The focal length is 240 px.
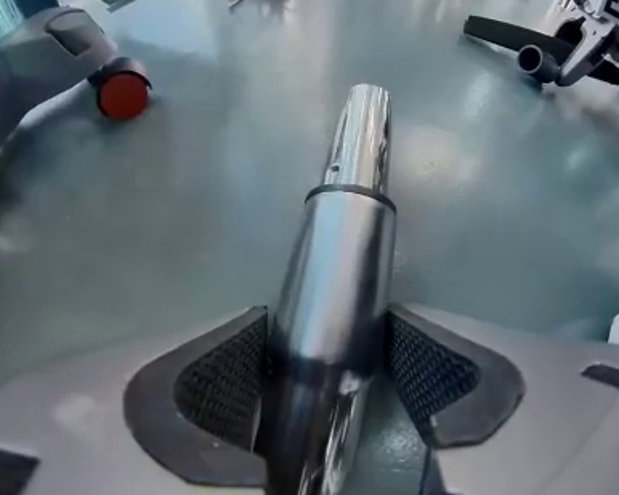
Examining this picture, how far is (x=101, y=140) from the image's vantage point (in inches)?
6.05

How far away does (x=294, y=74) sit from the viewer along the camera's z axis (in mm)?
183

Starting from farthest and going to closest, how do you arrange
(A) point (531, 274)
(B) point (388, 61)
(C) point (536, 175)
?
(B) point (388, 61) → (C) point (536, 175) → (A) point (531, 274)

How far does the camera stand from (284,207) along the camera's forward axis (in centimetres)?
13.8

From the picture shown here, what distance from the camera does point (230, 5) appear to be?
0.25 metres

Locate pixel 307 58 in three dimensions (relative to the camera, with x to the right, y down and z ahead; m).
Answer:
(-0.005, -0.187, 0.194)

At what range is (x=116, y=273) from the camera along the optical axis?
122 mm

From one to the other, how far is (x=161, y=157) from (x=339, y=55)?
0.20 meters

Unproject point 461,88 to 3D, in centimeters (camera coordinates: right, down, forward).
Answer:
(15.7, -15.5, 18.5)

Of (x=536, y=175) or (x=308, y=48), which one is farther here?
(x=308, y=48)

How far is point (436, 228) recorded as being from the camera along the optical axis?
13.5 cm

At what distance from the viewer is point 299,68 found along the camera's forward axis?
0.19 metres

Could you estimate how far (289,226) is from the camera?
0.13 meters

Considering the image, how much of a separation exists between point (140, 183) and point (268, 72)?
0.15 m

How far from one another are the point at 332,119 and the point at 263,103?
0.191 feet

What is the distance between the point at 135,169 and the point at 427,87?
261 mm

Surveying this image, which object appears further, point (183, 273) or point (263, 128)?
point (263, 128)
